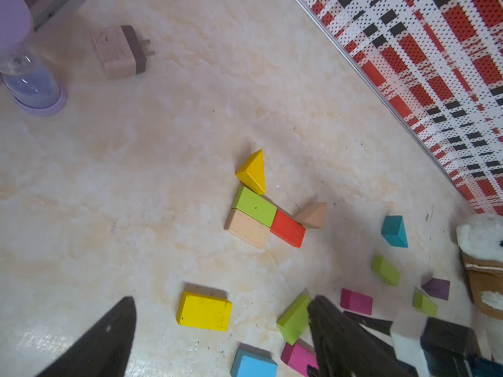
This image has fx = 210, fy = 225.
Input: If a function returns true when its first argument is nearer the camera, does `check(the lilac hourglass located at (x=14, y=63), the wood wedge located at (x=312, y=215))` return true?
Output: yes
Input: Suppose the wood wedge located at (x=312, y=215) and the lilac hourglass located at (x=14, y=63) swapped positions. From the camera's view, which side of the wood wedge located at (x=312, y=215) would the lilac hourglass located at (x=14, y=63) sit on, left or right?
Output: right
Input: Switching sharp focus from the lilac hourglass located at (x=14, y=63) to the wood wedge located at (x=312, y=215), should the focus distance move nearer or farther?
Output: farther
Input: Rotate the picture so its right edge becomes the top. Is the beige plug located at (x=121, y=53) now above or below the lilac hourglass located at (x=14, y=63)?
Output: above
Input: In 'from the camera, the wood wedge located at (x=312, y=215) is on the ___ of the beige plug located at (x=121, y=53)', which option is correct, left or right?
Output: right
